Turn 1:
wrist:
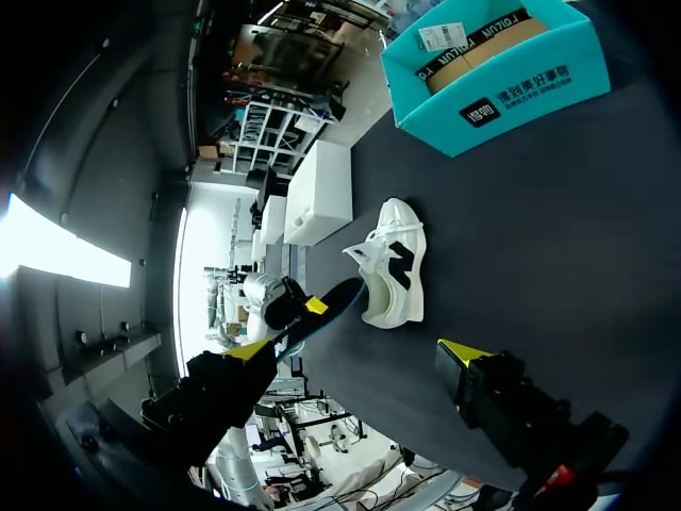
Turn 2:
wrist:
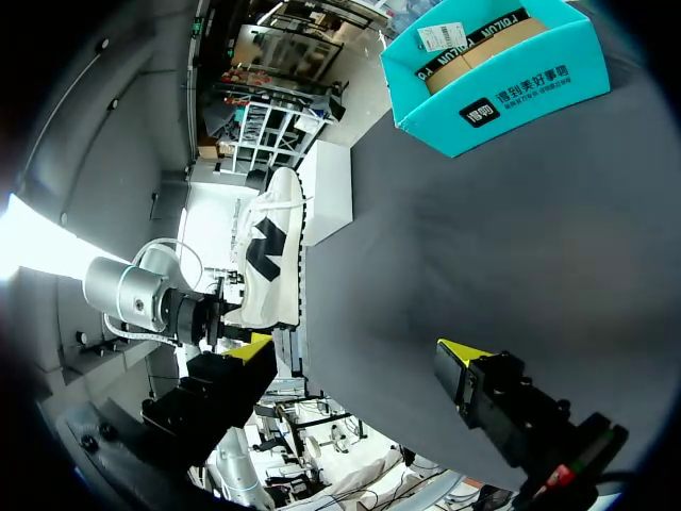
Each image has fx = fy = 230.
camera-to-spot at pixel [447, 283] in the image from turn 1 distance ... 16 in
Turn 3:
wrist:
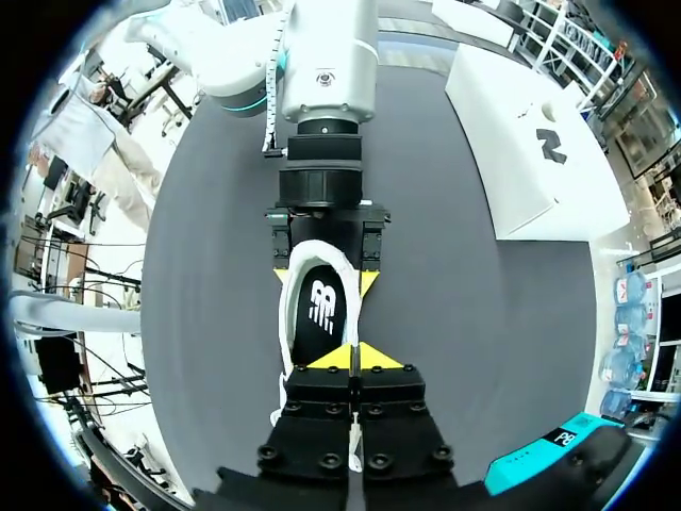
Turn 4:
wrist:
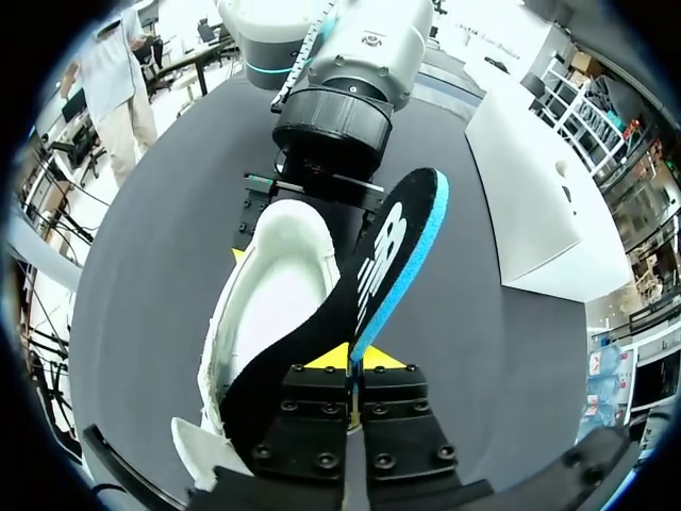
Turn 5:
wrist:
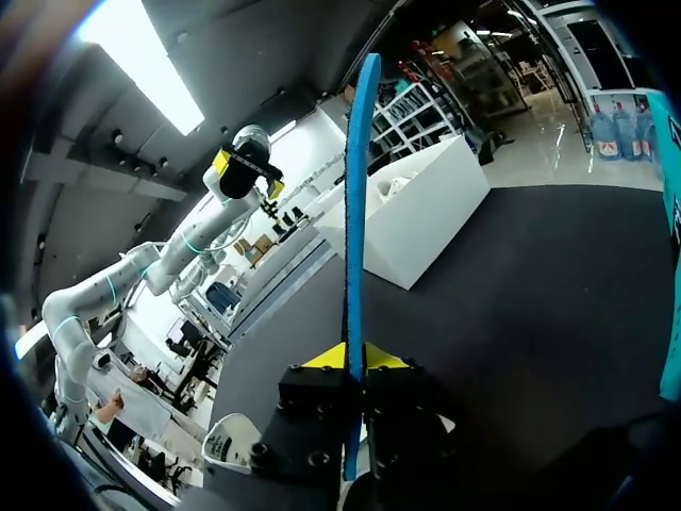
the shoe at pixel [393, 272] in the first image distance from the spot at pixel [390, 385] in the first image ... 12 in
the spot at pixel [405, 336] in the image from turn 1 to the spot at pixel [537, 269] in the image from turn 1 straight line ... 13 in
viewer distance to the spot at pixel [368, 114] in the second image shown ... 87 in
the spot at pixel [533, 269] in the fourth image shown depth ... 8 in
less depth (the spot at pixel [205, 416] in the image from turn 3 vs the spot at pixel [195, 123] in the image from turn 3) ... the spot at pixel [205, 416] in the image from turn 3
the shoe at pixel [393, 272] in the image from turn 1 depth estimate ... 17 in
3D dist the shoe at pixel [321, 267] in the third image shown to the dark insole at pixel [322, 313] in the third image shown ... 2 in
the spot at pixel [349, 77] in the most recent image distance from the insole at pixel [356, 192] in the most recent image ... 200 in
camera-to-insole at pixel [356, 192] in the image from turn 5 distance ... 3 in
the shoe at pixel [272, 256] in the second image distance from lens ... 13 in
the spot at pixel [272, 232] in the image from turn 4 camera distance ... 5 in
